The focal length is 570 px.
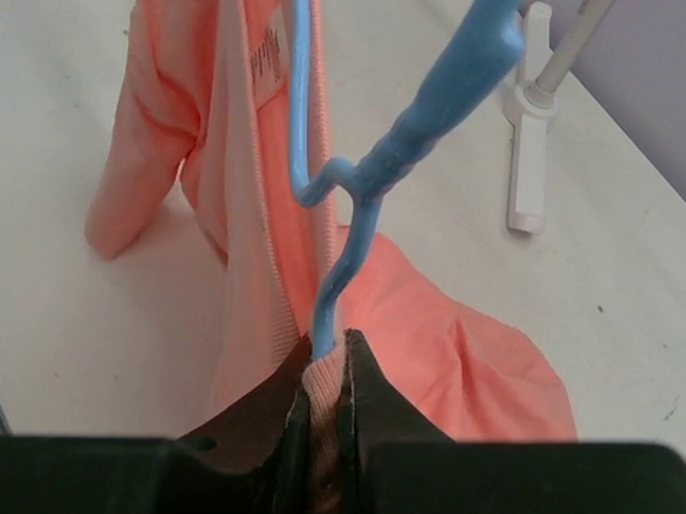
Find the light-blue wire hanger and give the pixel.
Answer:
[438, 98]

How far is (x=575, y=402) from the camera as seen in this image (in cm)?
47.6

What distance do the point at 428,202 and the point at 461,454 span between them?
1.715 ft

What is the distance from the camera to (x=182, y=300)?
1.420 ft

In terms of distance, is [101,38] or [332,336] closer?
[332,336]

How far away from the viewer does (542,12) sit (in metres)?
0.719

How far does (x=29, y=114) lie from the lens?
0.482 metres

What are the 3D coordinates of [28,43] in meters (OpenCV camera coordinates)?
(-0.282, -0.191, 0.518)

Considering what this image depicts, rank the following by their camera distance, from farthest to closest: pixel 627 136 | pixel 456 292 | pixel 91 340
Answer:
pixel 627 136, pixel 456 292, pixel 91 340

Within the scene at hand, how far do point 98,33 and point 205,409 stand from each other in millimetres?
377

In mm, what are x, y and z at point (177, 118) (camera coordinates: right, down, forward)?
(-94, -79, 328)

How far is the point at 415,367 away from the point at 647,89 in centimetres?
46.8

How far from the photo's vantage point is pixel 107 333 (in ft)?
1.333

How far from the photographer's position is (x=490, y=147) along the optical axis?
0.608m

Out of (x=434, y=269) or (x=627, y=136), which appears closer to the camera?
(x=434, y=269)

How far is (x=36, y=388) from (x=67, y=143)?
20.9cm

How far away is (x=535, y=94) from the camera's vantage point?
615mm

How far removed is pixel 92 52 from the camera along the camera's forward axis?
53.2cm
